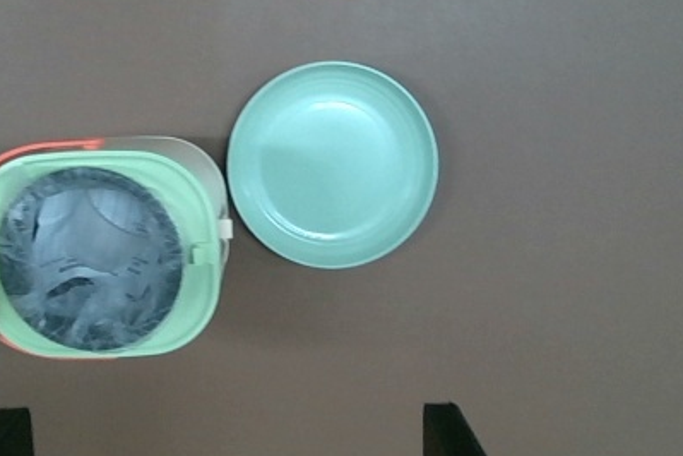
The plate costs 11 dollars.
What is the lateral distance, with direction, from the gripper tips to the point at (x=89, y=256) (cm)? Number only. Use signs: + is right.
-12.8

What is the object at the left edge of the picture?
a small bin with a liner

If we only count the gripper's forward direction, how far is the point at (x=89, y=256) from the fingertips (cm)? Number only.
32.1

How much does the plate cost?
11 dollars

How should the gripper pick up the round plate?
Grip it by the rim

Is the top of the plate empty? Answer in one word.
Yes

